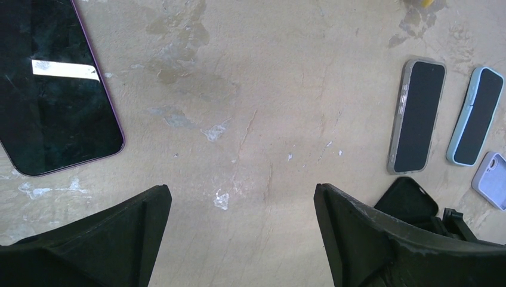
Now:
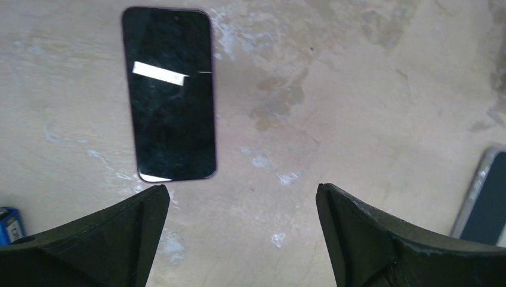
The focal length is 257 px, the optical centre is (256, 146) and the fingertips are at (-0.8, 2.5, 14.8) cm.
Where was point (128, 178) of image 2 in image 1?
[5, 177]
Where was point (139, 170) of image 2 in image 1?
[17, 164]
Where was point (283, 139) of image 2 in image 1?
[197, 89]
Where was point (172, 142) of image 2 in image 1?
[51, 119]
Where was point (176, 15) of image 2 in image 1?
out of view
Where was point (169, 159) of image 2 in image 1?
[55, 141]
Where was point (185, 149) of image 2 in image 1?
[75, 124]
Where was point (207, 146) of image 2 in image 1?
[103, 116]
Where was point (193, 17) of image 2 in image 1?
out of view
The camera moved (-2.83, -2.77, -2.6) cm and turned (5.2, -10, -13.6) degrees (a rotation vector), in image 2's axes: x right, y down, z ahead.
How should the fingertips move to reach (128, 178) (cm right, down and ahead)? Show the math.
Match in image 1: (5, 177)
Lens distortion: small
With the camera's turn undone = (5, 177) rotated by (-5.2, 10, 13.6) degrees = (77, 147)
Parallax in x = 77 - 128 = -51 px
Pixels from centre = 77 - 256 = -179 px
Depth = (focal length · move right - pixels from centre · move ahead) / parallax = (257 · (-2.83) - (-179) · (-2.6)) / (-51) = (-727.31 - 465.4) / (-51) = -1192.71 / (-51) = 23.4 cm
Right of the camera = (x - centre x) · depth / focal length = (128 - 256) · 23.4 / 257 = -11.7 cm
Down from the camera = (y - centre y) · depth / focal length = (178 - 146) · 23.4 / 257 = 2.9 cm
Offset = (right, down, depth) - fingertips = (-11.7, 2.9, 23.4) - (-0.8, 2.5, 14.8) = (-10.9, 0.4, 8.6) cm
Between the fingers? no
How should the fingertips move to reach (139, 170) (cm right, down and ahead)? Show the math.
Match in image 1: (17, 164)
Lens distortion: small
With the camera's turn undone = (17, 164) rotated by (-5.2, 10, 13.6) degrees = (89, 139)
Parallax in x = 89 - 139 = -50 px
Pixels from centre = 89 - 256 = -167 px
Depth = (focal length · move right - pixels from centre · move ahead) / parallax = (257 · (-2.83) - (-167) · (-2.6)) / (-50) = (-727.31 - 434.2) / (-50) = -1161.51 / (-50) = 23.2 cm
Right of the camera = (x - centre x) · depth / focal length = (139 - 256) · 23.2 / 257 = -10.6 cm
Down from the camera = (y - centre y) · depth / focal length = (170 - 146) · 23.2 / 257 = 2.2 cm
Offset = (right, down, depth) - fingertips = (-10.6, 2.2, 23.2) - (-0.8, 2.5, 14.8) = (-9.8, -0.3, 8.4) cm
Between the fingers? no
